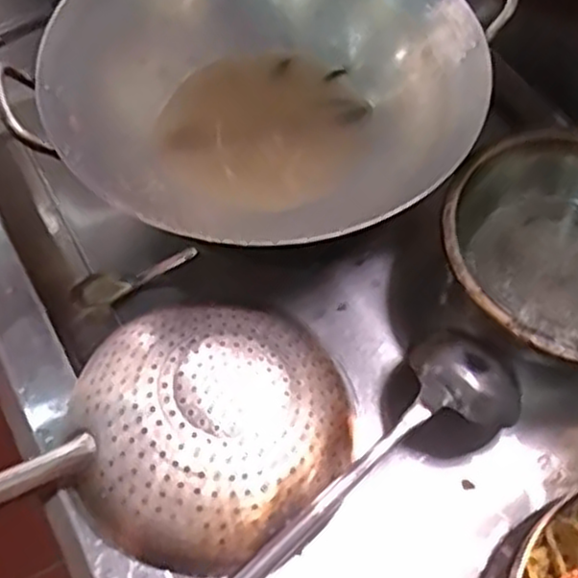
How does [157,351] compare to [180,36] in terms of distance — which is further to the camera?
[180,36]

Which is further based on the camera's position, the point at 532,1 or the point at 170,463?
the point at 532,1

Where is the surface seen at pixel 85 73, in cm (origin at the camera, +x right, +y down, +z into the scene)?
(-24.3, -25.8, 90.9)

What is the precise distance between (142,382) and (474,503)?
361 millimetres

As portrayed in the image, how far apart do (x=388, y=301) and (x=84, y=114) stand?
0.416 metres

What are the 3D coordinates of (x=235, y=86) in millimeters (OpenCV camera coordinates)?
(-71, -269, 1012)

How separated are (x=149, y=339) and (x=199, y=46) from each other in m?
0.434

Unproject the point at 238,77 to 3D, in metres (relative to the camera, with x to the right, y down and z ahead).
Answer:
(-0.067, -0.283, 1.016)

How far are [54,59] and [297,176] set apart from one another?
31.9 centimetres

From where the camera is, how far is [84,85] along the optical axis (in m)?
0.903

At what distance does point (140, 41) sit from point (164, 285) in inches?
12.73

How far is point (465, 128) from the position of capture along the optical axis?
847 millimetres

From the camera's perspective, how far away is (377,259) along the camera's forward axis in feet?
3.008

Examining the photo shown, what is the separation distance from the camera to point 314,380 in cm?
75.8

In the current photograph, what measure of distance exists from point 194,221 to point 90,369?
0.650ft

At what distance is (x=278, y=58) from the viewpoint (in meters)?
1.016

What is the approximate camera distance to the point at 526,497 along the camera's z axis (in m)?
0.787

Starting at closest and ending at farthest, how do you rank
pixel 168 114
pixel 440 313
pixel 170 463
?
pixel 170 463 → pixel 440 313 → pixel 168 114

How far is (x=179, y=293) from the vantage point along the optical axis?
2.875ft

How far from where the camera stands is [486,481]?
2.635 ft

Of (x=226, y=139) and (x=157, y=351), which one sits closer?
(x=157, y=351)

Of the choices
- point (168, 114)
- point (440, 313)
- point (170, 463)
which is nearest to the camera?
point (170, 463)

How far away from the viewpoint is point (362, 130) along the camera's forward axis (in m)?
0.985
